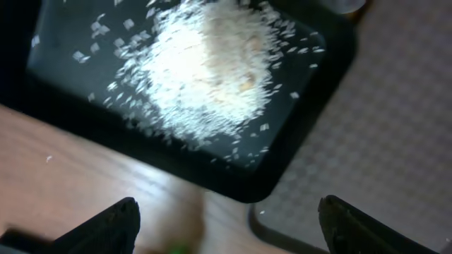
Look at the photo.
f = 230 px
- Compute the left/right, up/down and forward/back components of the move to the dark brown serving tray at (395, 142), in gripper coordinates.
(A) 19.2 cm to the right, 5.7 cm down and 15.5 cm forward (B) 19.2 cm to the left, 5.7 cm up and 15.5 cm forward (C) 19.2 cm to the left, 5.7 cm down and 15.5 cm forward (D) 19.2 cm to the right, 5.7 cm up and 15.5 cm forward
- (A)
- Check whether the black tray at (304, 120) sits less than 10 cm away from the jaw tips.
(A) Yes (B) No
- (B)
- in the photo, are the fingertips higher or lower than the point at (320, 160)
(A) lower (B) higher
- (A)
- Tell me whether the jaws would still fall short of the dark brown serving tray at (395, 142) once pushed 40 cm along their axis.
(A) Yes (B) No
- (B)
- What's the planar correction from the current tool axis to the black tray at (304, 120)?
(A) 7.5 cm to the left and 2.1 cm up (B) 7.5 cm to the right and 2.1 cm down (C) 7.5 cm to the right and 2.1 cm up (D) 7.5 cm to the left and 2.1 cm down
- (B)
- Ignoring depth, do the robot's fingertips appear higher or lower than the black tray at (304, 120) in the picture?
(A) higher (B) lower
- (B)
